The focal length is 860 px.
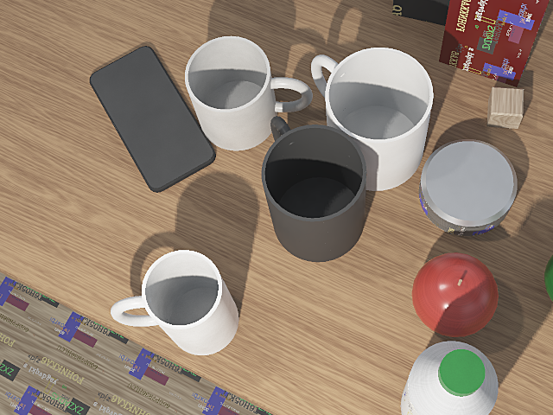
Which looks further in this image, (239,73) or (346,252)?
(239,73)

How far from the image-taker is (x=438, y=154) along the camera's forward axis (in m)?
0.787

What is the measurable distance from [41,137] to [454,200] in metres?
0.411

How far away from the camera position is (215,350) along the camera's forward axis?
0.768m

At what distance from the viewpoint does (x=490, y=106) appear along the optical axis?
816 millimetres

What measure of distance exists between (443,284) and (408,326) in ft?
0.239

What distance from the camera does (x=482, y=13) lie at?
0.758 meters

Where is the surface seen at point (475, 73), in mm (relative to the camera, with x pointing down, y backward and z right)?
(-131, -849, 194)

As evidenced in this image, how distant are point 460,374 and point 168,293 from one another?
0.934 feet

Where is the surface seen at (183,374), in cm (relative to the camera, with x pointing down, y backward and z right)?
(31.9, -163.7, -17.7)

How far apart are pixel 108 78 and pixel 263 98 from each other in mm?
189

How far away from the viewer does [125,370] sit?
1.649 meters

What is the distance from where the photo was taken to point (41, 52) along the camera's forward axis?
2.961 feet

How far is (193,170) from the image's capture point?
0.832 meters

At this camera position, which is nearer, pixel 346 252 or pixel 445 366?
pixel 445 366

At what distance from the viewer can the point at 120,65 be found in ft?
2.885

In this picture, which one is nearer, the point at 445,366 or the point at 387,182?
the point at 445,366
